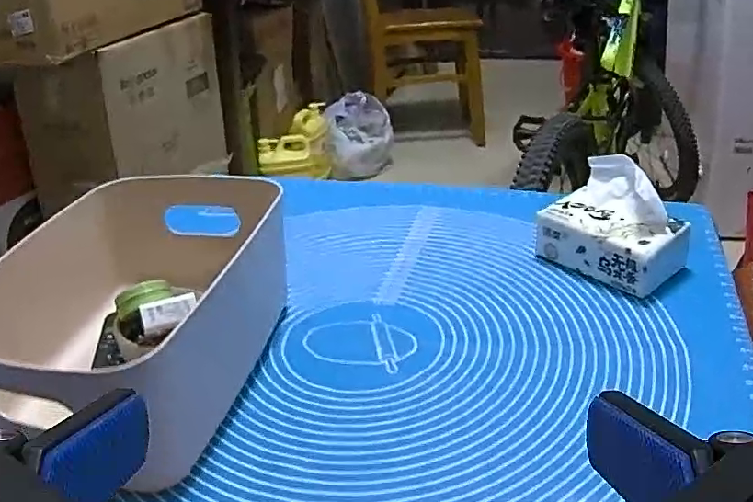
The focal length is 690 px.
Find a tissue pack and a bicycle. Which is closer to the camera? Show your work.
Tissue pack: at (609, 245), depth ≈ 61.6 cm
Bicycle: at (623, 105), depth ≈ 119.6 cm
Comparison: 61.6 < 119.6
Closer: tissue pack
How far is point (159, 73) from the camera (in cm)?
128.5
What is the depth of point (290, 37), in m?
1.98
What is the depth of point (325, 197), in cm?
87.0
